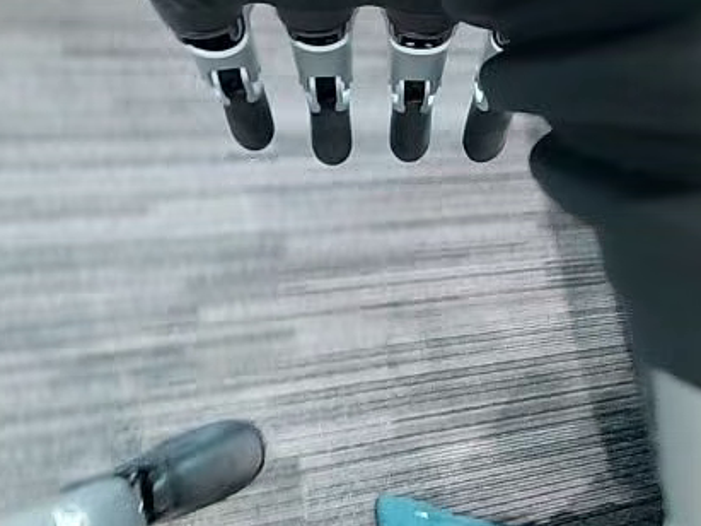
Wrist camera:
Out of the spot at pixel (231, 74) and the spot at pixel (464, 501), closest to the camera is the spot at pixel (231, 74).
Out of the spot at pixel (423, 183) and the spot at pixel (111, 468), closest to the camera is the spot at pixel (111, 468).
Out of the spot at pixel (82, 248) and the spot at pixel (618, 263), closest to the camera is the spot at pixel (618, 263).
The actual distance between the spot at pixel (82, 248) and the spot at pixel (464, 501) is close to 46 centimeters.
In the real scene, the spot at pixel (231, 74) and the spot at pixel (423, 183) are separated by 51 centimeters, point to point.
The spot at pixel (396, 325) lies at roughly 58 centimeters from the camera.
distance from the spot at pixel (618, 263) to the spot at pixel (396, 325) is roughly 52 centimeters
